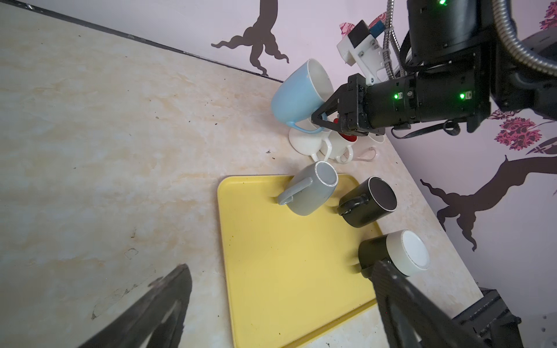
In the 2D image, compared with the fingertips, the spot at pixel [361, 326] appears lower.
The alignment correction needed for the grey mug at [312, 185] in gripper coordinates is 5.7 cm to the right and 9.9 cm down.
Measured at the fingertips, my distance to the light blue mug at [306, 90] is 27.6 cm.
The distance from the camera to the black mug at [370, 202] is 39.9 cm.
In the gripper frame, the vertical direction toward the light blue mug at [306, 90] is up.
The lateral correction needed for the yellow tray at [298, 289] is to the right.
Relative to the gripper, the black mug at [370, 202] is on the right.
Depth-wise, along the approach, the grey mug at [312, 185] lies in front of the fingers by 23.8 cm.
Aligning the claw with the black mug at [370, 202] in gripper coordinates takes 18.4 cm to the right and 15.3 cm down.
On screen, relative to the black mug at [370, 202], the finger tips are lower.
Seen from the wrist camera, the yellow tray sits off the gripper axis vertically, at 23.7 cm down.
